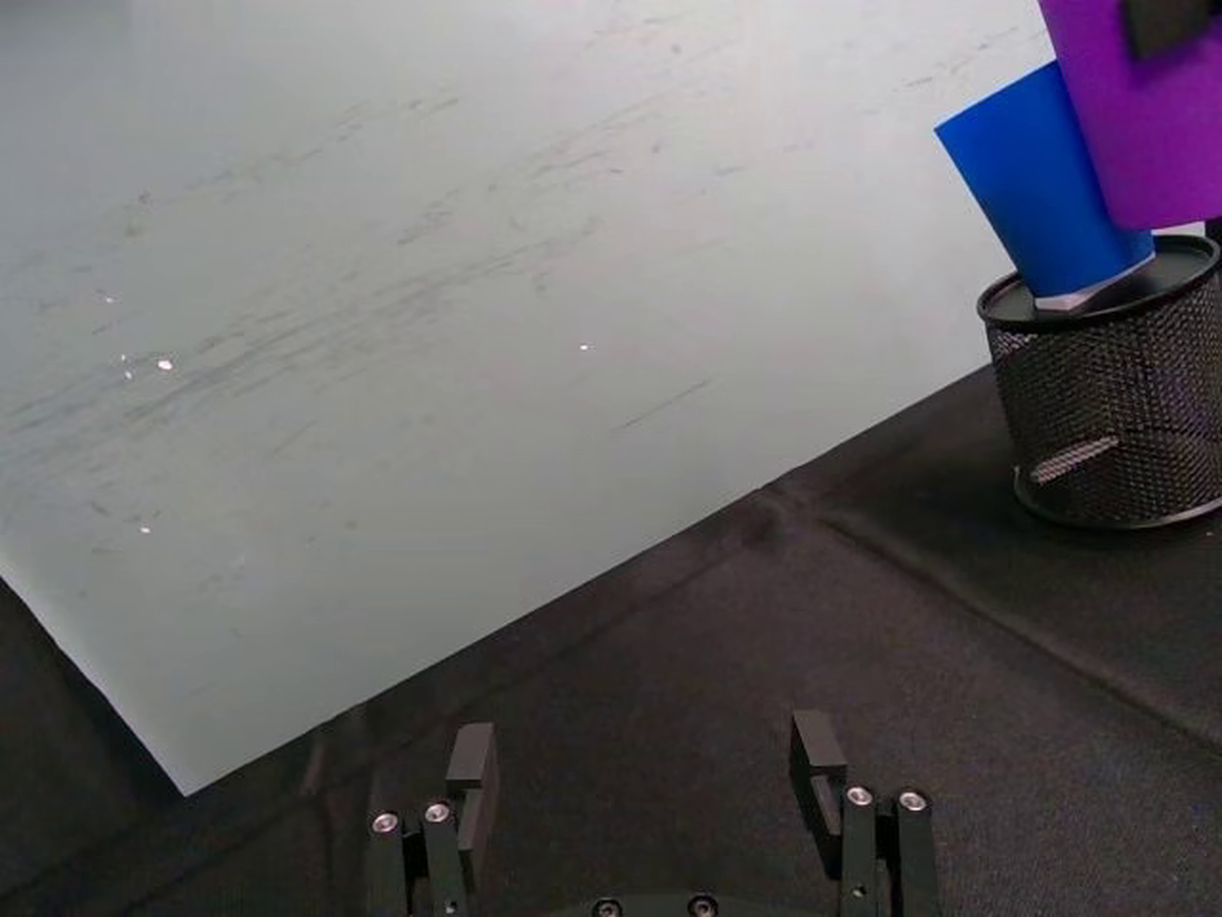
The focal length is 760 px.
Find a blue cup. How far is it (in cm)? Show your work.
Pixel: (1041, 184)
Edge pixels: (994, 94), (1103, 289)
Size in pixels = √((1103 − 994)² + (289 − 94)²) = 223 px
Real size ≈ 8.5 cm
Depth = focal length × real size ÷ size in pixels = 760 × 8.5 ÷ 223 = 29.0 cm
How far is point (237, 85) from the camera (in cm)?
55.4
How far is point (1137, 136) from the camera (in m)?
0.247
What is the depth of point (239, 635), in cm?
67.2
